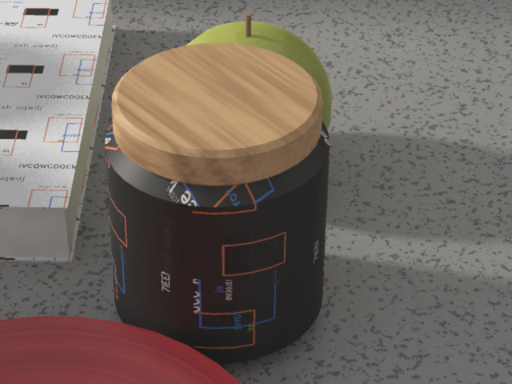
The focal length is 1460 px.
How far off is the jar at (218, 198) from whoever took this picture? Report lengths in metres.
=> ~0.499m
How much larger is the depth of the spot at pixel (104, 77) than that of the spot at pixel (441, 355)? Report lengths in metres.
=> ~0.158m
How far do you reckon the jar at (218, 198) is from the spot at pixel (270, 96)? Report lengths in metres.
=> ~0.045m
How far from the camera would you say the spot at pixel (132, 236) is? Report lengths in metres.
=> ~0.523m
